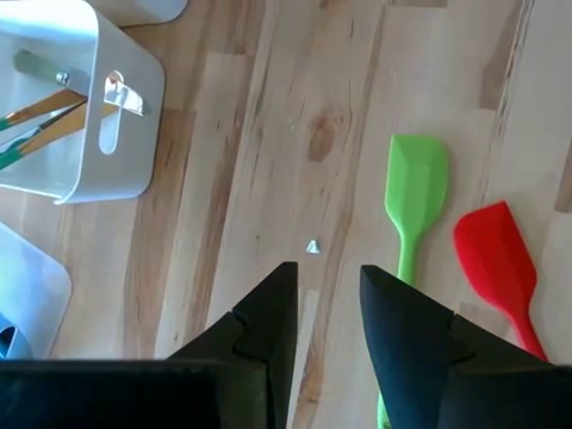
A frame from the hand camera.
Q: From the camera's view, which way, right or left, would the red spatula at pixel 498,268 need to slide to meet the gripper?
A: left
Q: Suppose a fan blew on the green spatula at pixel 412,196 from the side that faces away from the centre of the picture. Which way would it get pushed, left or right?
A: left
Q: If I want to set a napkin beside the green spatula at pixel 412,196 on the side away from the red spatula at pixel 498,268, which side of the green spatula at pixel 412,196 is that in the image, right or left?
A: left
